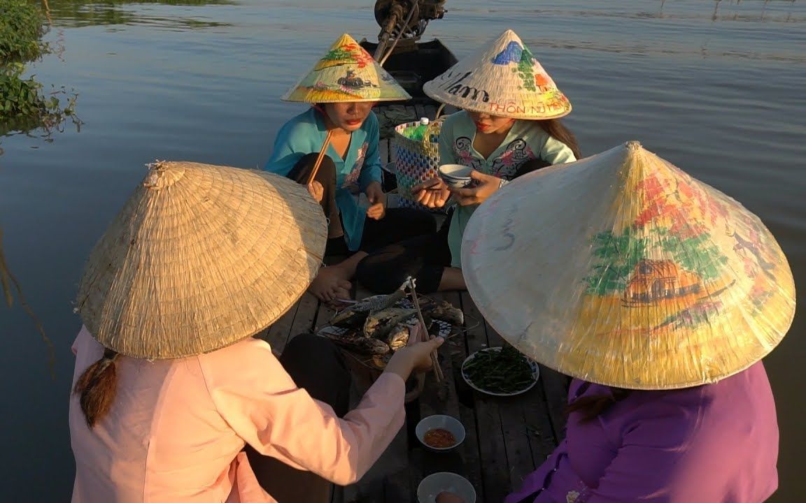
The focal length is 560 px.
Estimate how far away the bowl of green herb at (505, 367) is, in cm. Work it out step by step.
Edges: (462, 377), (538, 366)
True size ≈ 34.3 cm
Apparent size = √((538 - 462)² + (377 - 366)²) = 77 px
Depth = focal length · true size / apparent size = 560 · 34.3 / 77 = 249.5 cm
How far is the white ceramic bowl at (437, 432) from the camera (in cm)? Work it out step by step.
Edges: (415, 433), (466, 433)
True size ≈ 20.1 cm
Apparent size = 466 - 415 = 51 px
Depth = focal length · true size / apparent size = 560 · 20.1 / 51 = 220.7 cm
